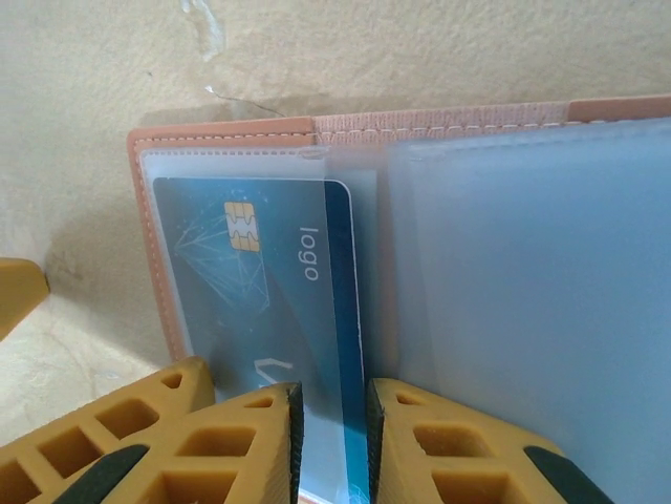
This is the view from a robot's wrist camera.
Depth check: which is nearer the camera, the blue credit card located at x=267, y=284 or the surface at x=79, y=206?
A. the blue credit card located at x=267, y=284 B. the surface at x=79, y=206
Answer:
A. the blue credit card located at x=267, y=284
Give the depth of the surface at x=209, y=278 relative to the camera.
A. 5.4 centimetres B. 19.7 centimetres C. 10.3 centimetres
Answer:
C. 10.3 centimetres
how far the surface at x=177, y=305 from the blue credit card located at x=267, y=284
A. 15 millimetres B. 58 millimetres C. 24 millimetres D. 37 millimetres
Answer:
D. 37 millimetres
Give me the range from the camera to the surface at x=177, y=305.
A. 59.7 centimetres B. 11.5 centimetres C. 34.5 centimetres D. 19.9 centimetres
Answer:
B. 11.5 centimetres
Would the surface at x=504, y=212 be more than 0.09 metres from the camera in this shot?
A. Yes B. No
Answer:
B. No
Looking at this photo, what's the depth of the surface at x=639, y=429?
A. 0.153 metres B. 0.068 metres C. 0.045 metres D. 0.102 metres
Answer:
B. 0.068 metres
